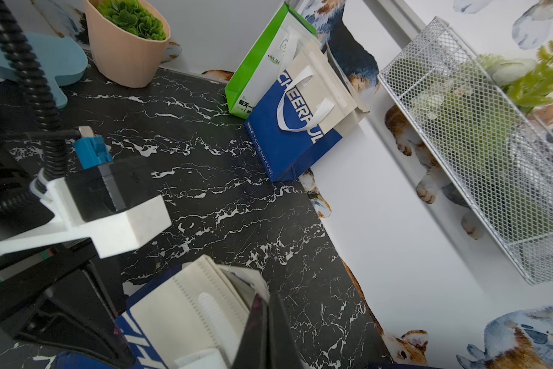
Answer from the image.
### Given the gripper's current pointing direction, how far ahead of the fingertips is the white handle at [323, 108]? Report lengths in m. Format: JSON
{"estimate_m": 0.40}

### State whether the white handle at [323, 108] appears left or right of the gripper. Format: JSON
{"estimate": "right"}

